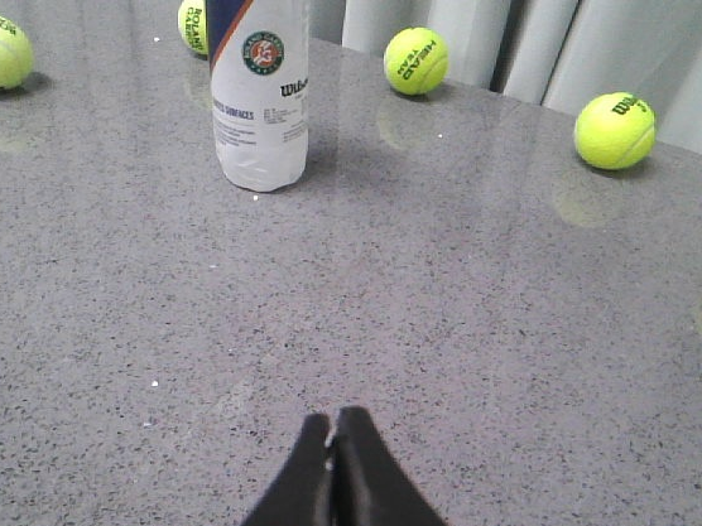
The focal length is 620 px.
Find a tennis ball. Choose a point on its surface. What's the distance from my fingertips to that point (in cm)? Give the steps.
Where the fingertips would meet: at (351, 458), depth ~ 11.7 cm
Tennis ball: at (615, 126), depth ~ 54.0 cm
Ahead = object depth - fingertip depth = 54.0 - 11.7 = 42.3 cm
Right of the fingertips ~ 23.8 cm
Down from the fingertips ~ -17.1 cm
Total distance = sqrt(ahead**2 + right**2 + down**2) = sqrt(42.3**2 + 23.8**2 + (-17.1)**2) = 51.5 cm
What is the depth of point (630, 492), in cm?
31.9
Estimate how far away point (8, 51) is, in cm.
56.7
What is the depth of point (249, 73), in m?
0.43
